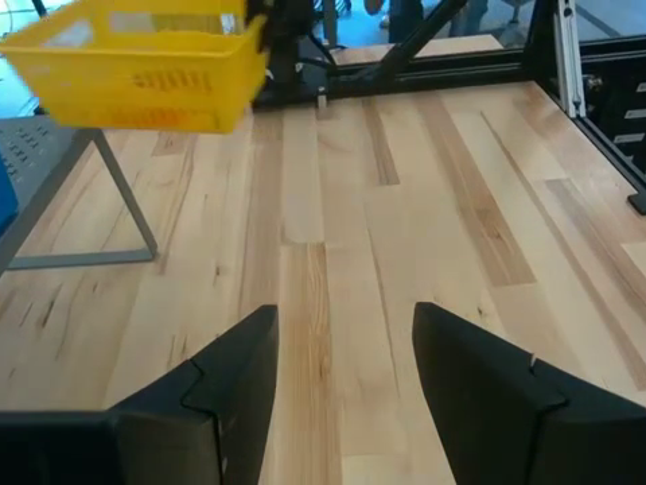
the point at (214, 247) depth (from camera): 434 millimeters
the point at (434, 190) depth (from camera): 473 millimeters
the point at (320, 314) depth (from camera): 365 millimeters
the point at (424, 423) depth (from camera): 293 millimeters
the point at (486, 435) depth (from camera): 72 millimeters
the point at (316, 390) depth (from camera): 317 millimeters
